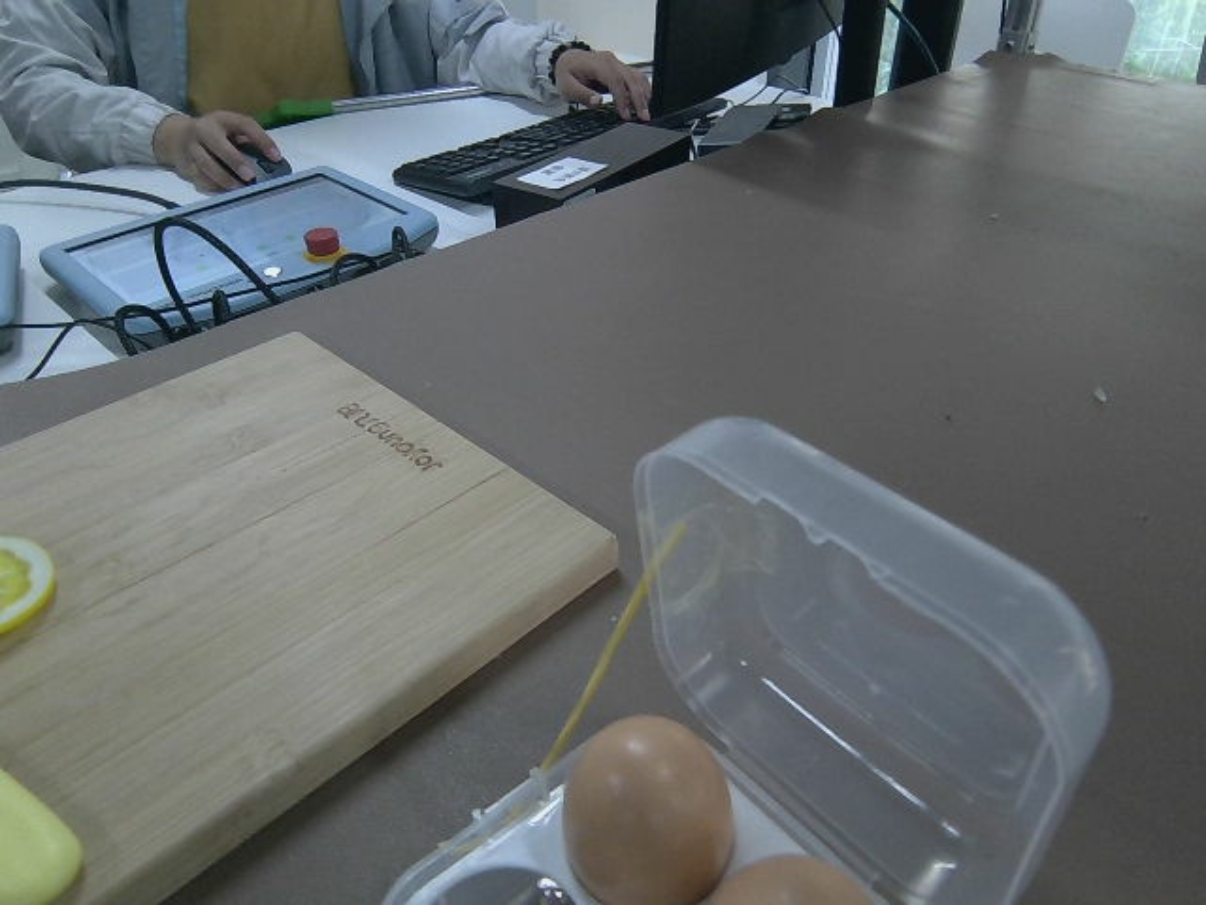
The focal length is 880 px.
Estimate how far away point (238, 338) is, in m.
0.501
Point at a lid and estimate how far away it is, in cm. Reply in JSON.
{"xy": [907, 687], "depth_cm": 22.0}
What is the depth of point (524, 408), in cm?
43.8
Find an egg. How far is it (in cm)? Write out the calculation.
Position in the image: (647, 806)
Opposite edges: (564, 809), (732, 809)
Apparent span = 732 - 564 = 168 px
Physical span ≈ 4.1 cm
Depth = focal length × physical span / apparent span = 880 × 4.1 / 168 = 21.5 cm
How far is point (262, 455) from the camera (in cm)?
38.3
